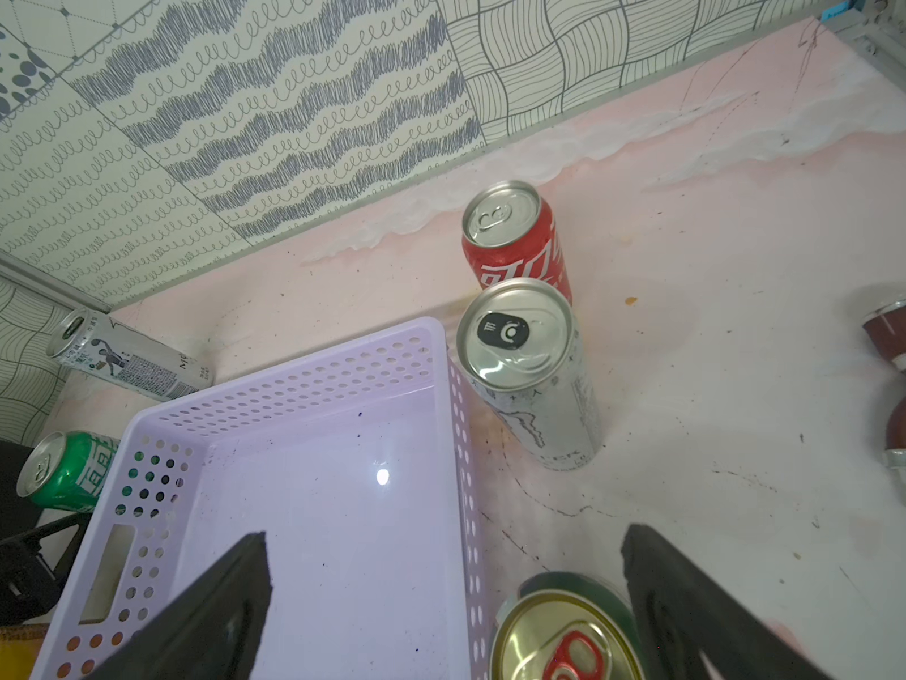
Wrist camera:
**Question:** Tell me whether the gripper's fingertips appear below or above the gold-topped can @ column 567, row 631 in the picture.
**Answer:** above

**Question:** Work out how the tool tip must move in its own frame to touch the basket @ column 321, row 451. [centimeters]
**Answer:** 11.8 centimeters to the left; 16.9 centimeters down; 21.4 centimeters forward

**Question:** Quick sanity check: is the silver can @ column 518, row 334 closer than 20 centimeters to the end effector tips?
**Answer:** yes

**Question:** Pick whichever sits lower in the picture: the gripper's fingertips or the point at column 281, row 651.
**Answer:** the point at column 281, row 651

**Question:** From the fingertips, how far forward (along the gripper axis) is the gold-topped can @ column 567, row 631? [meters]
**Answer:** 0.018 meters

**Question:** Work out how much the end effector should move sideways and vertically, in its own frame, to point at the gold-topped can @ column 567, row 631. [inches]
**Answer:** 1.8 inches to the right; 2.7 inches down

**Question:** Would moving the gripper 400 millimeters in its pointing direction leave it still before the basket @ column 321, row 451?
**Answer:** no

